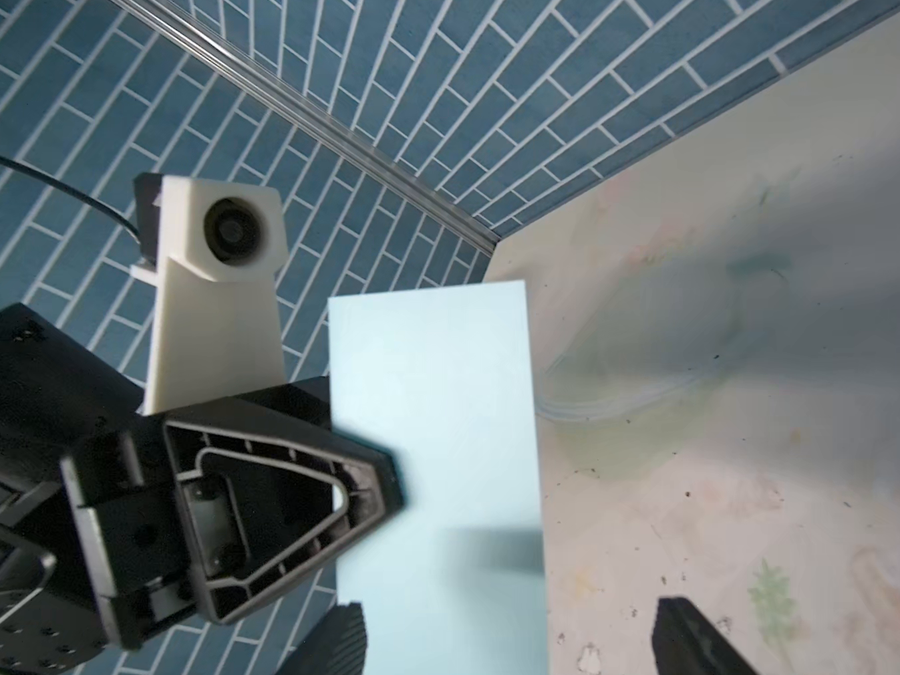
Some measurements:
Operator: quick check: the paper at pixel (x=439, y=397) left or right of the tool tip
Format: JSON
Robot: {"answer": "left"}
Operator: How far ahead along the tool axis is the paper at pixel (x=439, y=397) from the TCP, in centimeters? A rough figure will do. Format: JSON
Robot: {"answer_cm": 4}
